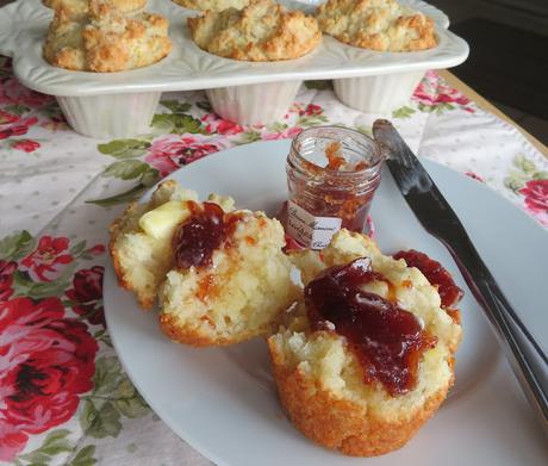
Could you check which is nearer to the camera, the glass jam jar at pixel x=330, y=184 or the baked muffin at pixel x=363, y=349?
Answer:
The baked muffin
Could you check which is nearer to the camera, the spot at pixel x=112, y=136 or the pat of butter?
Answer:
The pat of butter
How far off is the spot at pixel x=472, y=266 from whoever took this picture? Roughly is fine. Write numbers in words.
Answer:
Forty-two centimetres
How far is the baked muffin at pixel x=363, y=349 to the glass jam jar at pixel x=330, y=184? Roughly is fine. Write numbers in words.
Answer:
Eleven centimetres
